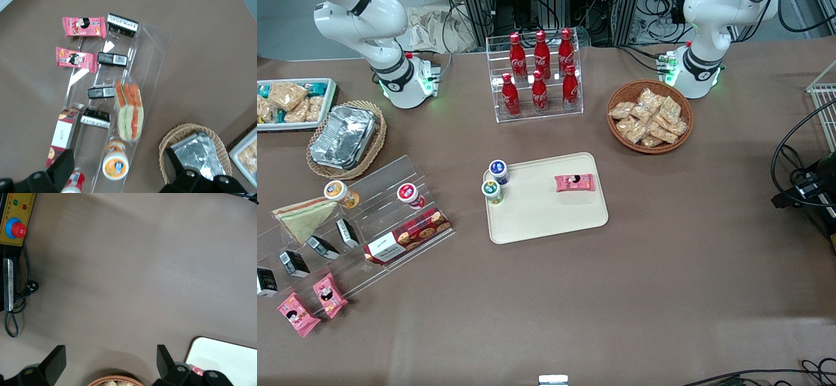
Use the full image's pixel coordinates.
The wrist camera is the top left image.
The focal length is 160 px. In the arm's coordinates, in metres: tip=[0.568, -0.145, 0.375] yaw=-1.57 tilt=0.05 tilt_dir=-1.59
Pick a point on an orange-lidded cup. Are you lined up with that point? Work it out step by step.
Orange-lidded cup: at (115, 163)
Going straight down, the gripper lands at: (121, 115)
Offset right in the picture: about -0.015 m
Offset up in the picture: about -0.104 m
Picture right, in the arm's axes = (cos(yaw), sin(yaw)) = (cos(-1.57), sin(-1.57)) = (0.001, -1.000)
Picture up, in the arm's axes = (-sin(yaw), cos(yaw)) = (1.000, 0.001)
Move = offset right * picture right + offset up * picture up = -0.015 * (0.001, -1.000) + (-0.104) * (1.000, 0.001) = (-0.104, 0.015) m
New position = tip + move = (0.568, -0.145) + (-0.104, 0.015) = (0.464, -0.130) m
Length of the move = sqrt((-0.104)^2 + 0.015^2) = 0.105 m
Lined up (within 0.02 m)? 0.105 >= 0.02, so no
